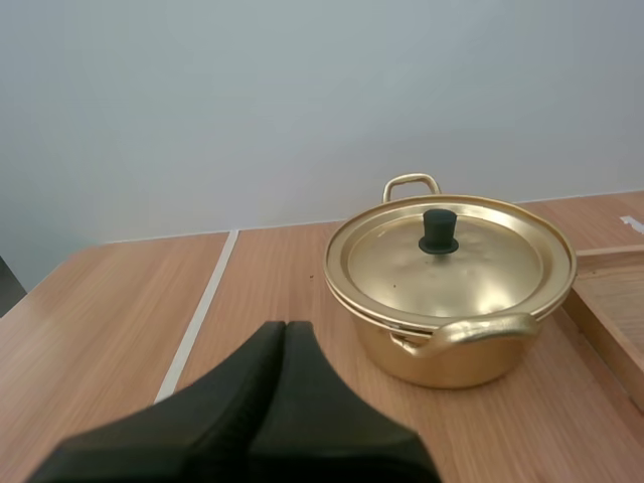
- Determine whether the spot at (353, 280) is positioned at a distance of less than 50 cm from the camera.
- Yes
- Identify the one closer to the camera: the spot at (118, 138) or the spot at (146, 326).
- The spot at (146, 326)
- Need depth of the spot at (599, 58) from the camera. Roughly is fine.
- Approx. 40 cm
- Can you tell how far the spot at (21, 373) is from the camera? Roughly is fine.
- Approx. 32 cm
